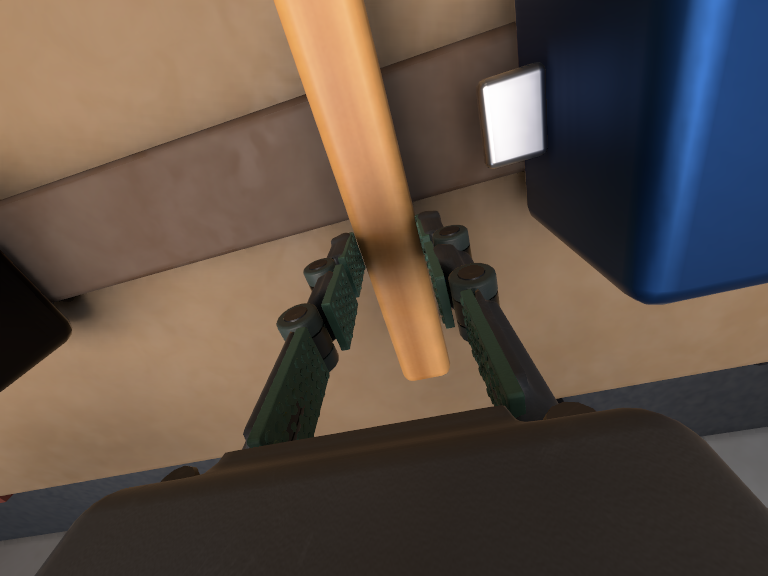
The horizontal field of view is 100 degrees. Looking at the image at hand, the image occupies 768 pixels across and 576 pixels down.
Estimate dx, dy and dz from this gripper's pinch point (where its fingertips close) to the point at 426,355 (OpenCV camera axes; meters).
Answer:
(0.027, 0.062, 0.054)

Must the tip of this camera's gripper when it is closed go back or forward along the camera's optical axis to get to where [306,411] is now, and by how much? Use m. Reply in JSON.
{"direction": "back", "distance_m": 0.070}

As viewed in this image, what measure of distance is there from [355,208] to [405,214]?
2.7cm

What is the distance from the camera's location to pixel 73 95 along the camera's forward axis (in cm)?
20.5

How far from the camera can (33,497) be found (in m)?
1.957

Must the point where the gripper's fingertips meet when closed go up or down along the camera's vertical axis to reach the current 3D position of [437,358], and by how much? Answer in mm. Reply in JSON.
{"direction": "down", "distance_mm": 64}

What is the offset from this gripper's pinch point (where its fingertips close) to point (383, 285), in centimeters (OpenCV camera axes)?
(-0.3, 1.4, 2.5)

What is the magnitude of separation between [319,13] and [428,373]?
0.681 ft

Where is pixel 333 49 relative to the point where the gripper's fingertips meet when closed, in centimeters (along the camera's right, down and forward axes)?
(-2.4, -8.5, -3.3)

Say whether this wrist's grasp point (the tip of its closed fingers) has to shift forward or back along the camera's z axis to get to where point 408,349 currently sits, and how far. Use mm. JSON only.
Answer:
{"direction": "forward", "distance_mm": 51}

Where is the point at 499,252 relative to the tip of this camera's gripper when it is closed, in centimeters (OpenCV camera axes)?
(8.9, -1.3, 8.9)

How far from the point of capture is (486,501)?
0.120 feet

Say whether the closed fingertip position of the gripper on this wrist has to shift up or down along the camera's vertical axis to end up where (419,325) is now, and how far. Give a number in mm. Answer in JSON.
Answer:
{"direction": "down", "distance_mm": 40}

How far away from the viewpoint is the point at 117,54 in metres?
0.194

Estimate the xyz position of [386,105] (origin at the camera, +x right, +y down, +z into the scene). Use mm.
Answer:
(1, -85, 151)

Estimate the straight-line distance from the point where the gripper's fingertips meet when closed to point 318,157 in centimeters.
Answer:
8.6

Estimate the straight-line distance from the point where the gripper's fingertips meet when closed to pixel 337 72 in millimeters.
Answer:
86

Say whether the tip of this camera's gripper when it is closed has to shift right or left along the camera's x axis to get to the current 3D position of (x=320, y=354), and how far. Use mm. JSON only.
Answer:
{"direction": "left", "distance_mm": 27}

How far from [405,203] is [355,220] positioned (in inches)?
1.11

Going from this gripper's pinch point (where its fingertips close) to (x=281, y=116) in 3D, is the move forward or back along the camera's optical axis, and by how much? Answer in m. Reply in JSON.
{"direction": "forward", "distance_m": 0.022}
